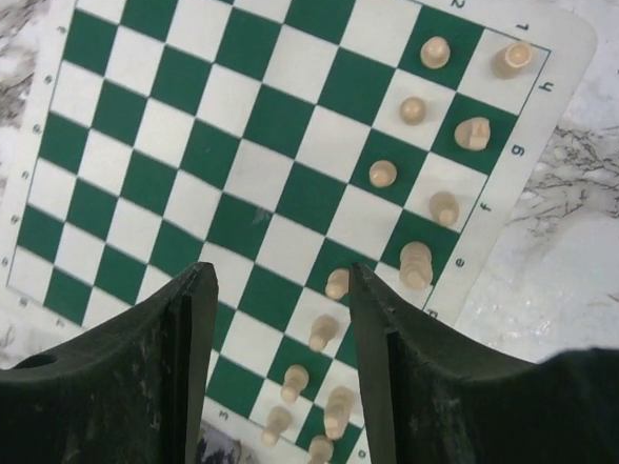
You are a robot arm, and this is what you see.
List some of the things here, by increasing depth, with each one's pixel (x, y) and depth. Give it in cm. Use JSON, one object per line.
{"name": "beige chess piece", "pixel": [507, 63], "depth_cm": 22.8}
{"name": "beige chess piece", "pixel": [473, 135], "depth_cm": 22.9}
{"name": "beige chess piece", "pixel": [435, 54], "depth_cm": 23.9}
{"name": "beige chess piece", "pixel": [413, 109], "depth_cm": 24.6}
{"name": "beige chess piece", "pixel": [444, 207], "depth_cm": 26.3}
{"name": "beige chess piece", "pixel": [416, 268], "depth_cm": 26.5}
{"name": "beige chess piece", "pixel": [382, 174], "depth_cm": 26.6}
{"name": "beige chess piece", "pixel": [337, 286], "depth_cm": 28.1}
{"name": "beige chess piece", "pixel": [341, 401], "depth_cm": 29.4}
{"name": "beige chess piece", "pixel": [324, 328], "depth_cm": 29.7}
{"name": "beige chess piece", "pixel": [296, 378], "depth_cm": 30.3}
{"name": "beige chess piece", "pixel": [279, 419], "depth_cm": 31.2}

